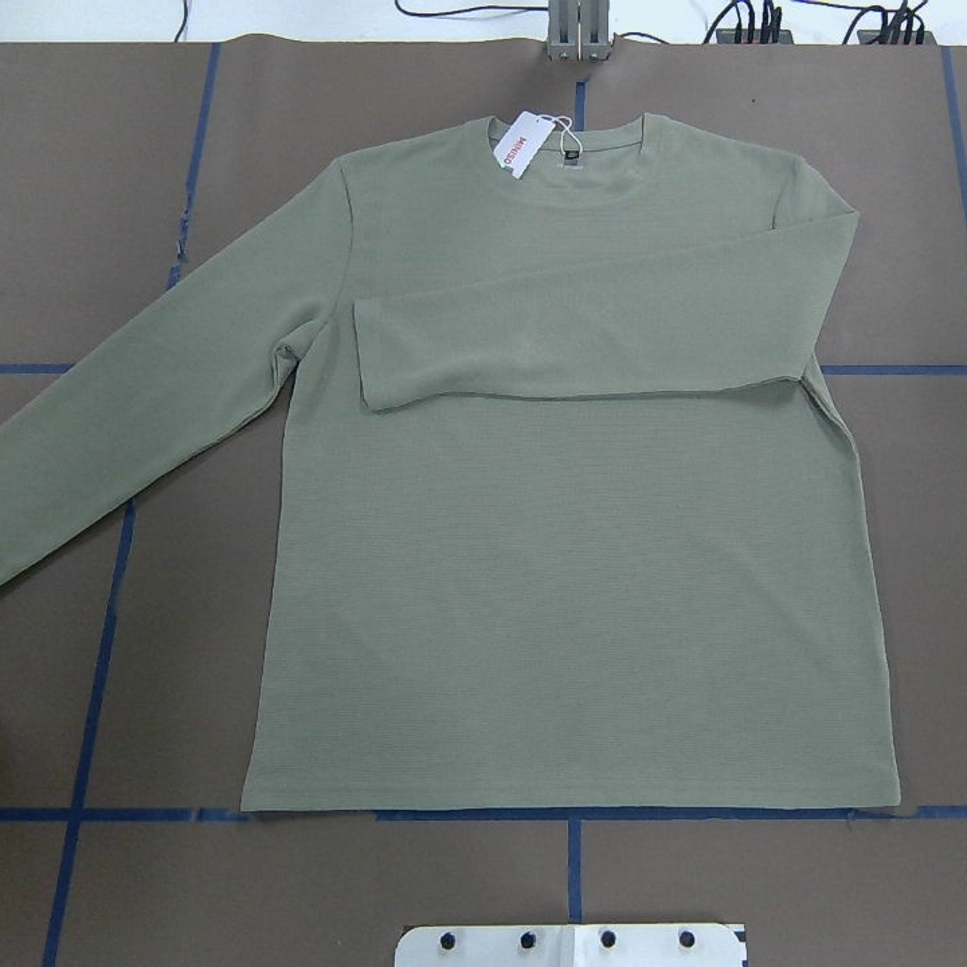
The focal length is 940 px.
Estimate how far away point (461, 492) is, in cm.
85.2
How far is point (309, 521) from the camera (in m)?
0.839
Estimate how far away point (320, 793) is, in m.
0.756
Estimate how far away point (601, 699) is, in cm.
78.7
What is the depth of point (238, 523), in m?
0.838
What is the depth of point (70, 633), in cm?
80.2
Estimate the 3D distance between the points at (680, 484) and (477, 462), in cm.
18.6
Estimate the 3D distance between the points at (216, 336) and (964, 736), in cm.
76.8
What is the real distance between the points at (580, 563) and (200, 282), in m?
0.474
